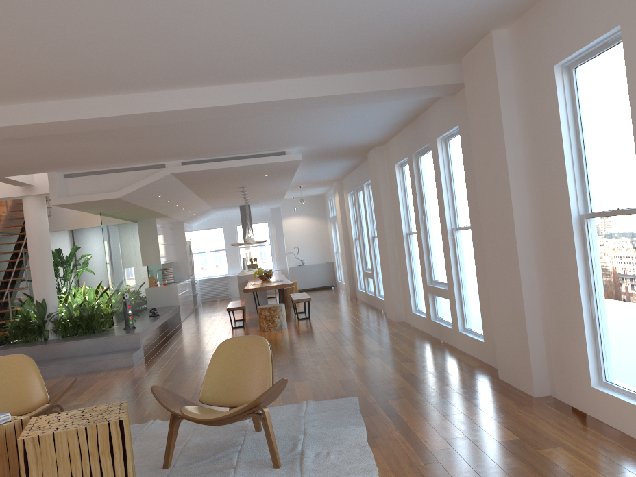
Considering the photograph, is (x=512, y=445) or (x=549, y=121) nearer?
(x=512, y=445)

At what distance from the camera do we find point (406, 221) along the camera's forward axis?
28.5 feet

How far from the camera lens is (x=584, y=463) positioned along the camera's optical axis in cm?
329

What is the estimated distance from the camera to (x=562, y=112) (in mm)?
4007

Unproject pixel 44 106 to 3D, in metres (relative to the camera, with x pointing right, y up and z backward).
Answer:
(-2.29, 1.11, -5.10)

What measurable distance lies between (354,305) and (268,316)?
9.34 ft

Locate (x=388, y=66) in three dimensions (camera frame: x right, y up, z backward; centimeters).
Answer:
(61, 149, -527)

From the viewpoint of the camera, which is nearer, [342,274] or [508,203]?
[508,203]

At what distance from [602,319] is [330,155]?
6307 mm

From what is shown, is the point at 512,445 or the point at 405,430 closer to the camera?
the point at 512,445

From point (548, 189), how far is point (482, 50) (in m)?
1.32

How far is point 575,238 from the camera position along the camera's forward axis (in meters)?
4.00

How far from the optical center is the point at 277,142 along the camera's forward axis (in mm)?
7873

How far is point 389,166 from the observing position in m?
9.06

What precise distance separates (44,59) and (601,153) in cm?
368

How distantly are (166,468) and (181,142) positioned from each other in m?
4.19

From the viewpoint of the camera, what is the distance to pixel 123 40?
154 inches

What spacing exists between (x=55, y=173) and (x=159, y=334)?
4160 mm

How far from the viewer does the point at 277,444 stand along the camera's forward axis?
420 cm

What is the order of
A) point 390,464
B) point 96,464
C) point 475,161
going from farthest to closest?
point 475,161
point 390,464
point 96,464

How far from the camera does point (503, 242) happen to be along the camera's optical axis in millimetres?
4854

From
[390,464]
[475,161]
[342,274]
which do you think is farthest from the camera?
[342,274]

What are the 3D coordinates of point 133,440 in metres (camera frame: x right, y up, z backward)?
(-1.41, -1.55, -4.65)
